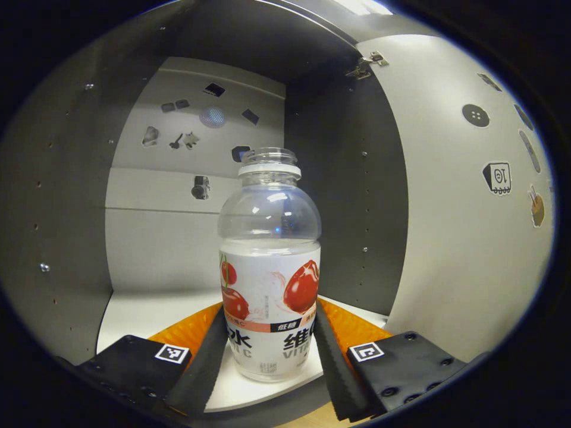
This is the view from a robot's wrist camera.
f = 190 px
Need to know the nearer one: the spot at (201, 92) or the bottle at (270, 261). bottle at (270, 261)
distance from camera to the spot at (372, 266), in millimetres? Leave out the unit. 249
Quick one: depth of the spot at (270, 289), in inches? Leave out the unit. 3.6
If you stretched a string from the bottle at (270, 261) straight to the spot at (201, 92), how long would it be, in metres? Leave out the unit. 0.429
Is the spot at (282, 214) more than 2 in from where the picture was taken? yes
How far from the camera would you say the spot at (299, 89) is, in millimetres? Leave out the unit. 398
